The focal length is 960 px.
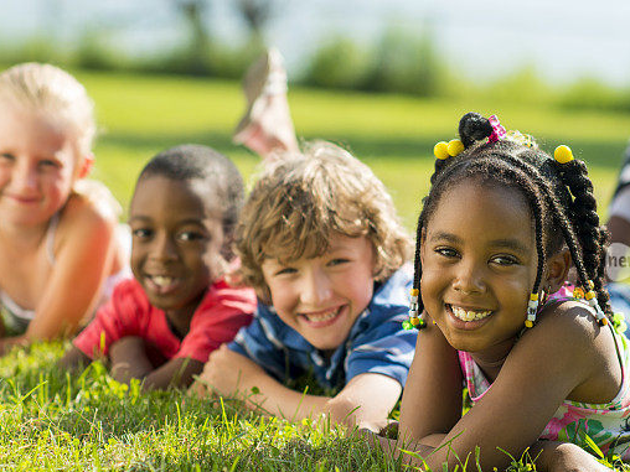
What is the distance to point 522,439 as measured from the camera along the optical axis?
110 inches

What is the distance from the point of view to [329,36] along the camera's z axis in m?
26.9

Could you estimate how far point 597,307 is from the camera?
284 centimetres

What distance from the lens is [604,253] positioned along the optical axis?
116 inches

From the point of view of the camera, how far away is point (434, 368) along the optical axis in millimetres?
3085

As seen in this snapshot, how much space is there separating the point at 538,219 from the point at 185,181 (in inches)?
67.7

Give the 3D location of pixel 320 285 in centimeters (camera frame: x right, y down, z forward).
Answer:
(2, 19, 365)

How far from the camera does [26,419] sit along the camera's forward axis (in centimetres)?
335

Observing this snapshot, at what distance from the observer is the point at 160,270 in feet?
13.0

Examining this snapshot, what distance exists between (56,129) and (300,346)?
1.65 metres

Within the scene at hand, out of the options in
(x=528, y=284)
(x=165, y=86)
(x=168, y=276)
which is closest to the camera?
(x=528, y=284)

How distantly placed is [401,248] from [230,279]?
76 cm

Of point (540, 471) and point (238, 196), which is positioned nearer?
point (540, 471)

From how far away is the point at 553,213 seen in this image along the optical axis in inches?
109

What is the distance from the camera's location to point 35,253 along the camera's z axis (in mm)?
4978

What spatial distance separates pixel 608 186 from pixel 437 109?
12.3m

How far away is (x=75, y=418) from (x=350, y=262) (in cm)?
116

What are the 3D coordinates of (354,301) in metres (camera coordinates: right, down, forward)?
(0.15, 0.25, 3.72)

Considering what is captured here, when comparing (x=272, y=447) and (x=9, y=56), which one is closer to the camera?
(x=272, y=447)

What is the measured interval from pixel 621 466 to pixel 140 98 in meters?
17.2

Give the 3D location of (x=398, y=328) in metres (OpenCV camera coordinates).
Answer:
(0.33, 0.36, 3.72)

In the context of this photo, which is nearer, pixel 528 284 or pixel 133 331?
pixel 528 284

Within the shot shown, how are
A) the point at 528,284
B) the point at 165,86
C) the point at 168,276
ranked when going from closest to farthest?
the point at 528,284, the point at 168,276, the point at 165,86
